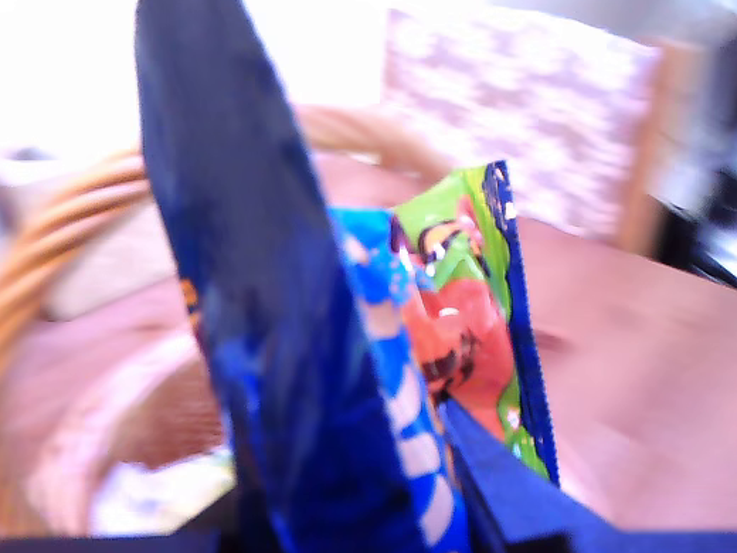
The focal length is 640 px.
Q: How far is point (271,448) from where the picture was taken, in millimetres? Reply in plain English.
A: Seen from the camera, point (271,448) lies at a depth of 73 millimetres.
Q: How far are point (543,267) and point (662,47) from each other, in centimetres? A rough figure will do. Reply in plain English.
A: The straight-line distance between point (543,267) and point (662,47) is 20 centimetres.
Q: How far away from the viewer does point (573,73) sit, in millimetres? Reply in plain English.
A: From the viewpoint of this photo, point (573,73) is 558 millimetres away.
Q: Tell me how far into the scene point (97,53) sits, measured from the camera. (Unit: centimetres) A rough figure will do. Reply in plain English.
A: Point (97,53) has a depth from the camera of 56 centimetres.
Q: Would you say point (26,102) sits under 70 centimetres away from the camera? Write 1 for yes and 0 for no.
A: 1
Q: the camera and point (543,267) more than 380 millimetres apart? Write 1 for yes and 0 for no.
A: 1
